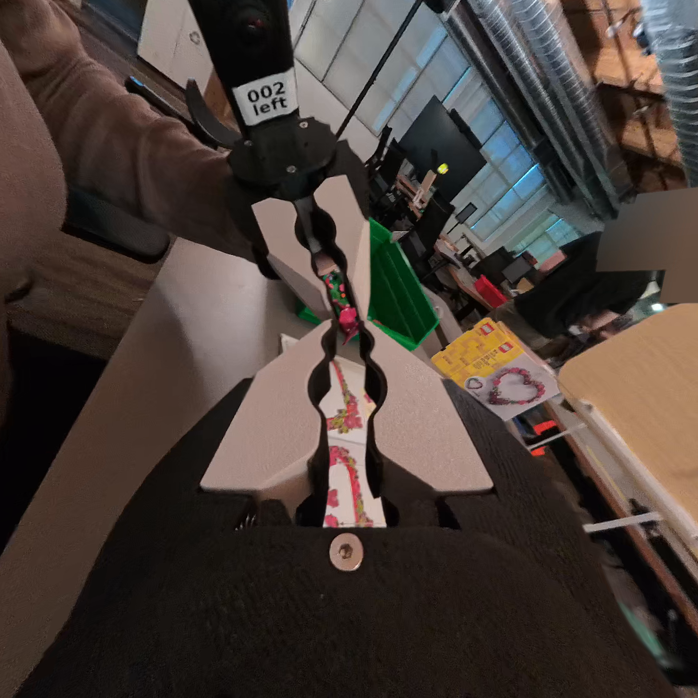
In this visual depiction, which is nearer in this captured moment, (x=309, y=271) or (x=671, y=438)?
(x=309, y=271)

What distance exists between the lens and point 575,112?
4255mm

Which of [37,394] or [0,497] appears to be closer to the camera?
[0,497]

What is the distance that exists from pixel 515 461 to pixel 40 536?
0.732ft

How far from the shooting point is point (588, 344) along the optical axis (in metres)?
3.032

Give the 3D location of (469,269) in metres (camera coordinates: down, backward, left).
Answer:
(-1.070, -3.961, -1.635)

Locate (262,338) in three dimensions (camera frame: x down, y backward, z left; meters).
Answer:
(-0.012, -0.339, 0.100)

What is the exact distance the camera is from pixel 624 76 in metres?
3.590

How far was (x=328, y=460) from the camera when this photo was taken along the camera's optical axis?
272mm

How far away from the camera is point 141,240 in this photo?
1.101 ft

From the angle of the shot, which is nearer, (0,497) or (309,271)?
(309,271)

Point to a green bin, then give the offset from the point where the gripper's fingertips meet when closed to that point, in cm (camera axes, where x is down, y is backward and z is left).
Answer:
(396, 287), offset (-10.4, -40.6, -9.2)

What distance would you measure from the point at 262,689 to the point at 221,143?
0.548m

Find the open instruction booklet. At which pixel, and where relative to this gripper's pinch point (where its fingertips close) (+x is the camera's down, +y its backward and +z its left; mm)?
[345,411], offset (85, -181, 3)

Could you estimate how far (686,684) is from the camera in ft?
3.762

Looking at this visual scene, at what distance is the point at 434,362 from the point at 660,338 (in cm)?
34.1

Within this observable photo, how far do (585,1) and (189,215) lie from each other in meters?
6.033

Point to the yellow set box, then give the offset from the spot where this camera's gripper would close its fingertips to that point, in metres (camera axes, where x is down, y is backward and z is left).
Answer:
(487, 362), offset (0.040, -0.425, -0.273)

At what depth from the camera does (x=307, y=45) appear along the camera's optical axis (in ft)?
14.567

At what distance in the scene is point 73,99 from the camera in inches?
9.29
